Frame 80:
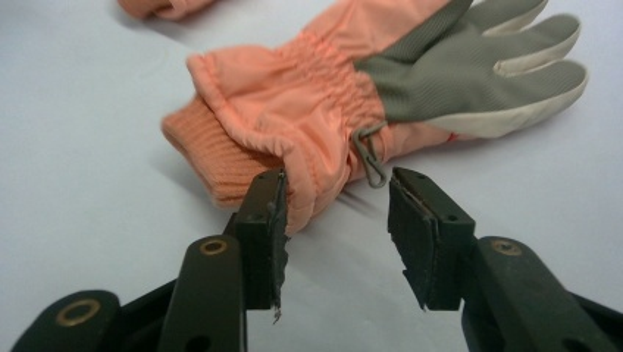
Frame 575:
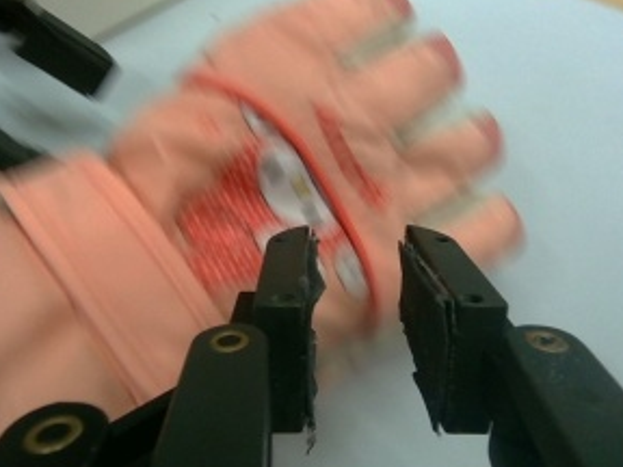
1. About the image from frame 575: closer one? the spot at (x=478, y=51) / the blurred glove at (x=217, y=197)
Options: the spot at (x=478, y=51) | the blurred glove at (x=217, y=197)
the blurred glove at (x=217, y=197)
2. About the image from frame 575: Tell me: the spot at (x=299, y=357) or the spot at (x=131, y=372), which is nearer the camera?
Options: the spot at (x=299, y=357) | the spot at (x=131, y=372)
the spot at (x=299, y=357)
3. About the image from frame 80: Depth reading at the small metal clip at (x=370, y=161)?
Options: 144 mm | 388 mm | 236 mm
144 mm
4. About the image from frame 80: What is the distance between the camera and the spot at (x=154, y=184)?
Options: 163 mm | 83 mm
163 mm
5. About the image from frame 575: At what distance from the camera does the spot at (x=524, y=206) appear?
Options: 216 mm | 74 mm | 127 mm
216 mm
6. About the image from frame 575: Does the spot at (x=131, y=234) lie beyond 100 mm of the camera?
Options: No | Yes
Yes
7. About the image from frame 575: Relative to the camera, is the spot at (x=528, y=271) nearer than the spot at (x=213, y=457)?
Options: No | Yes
No
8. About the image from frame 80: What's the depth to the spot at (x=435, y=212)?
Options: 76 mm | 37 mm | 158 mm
76 mm
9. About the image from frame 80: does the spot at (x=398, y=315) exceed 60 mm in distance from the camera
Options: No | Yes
Yes
